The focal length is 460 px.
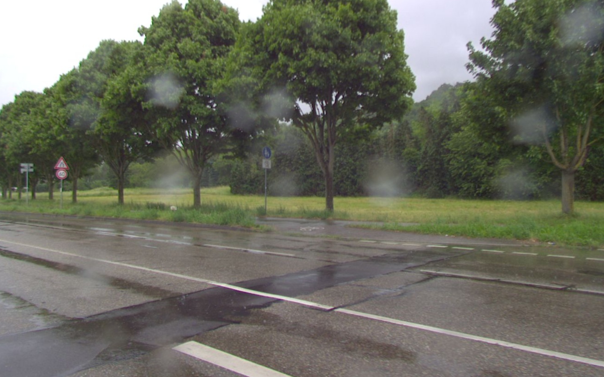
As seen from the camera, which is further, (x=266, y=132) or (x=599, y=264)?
(x=266, y=132)

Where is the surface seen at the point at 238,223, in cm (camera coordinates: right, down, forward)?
(-239, 129, 1719)

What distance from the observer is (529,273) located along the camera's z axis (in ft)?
42.7

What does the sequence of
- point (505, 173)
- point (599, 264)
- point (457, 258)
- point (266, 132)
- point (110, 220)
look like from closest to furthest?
point (599, 264) < point (457, 258) < point (110, 220) < point (266, 132) < point (505, 173)

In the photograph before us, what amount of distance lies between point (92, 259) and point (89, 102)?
24.3m

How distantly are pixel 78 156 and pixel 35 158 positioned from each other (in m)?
11.7

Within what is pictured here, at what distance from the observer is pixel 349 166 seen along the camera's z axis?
55.9m

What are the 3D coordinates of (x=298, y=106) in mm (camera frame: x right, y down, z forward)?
(-159, -3359, 19364)

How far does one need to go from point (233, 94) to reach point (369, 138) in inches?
278

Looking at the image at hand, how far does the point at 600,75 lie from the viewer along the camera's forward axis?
52.3 feet

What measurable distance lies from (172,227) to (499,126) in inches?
524

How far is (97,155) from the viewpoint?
1370 inches

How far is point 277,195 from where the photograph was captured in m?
62.7

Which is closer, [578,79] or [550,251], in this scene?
[550,251]

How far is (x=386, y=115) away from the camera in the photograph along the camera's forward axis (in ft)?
63.6

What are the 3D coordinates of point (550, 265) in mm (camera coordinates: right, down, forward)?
(6641, 1996, 12669)

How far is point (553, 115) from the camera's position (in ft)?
56.2

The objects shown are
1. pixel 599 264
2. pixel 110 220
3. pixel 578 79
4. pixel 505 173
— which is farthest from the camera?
pixel 505 173

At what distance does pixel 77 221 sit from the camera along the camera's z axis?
929 inches

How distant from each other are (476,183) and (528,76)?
28731mm

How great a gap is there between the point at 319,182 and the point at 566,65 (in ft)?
145

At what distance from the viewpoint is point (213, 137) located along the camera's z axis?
977 inches

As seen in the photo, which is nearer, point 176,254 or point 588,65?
point 176,254
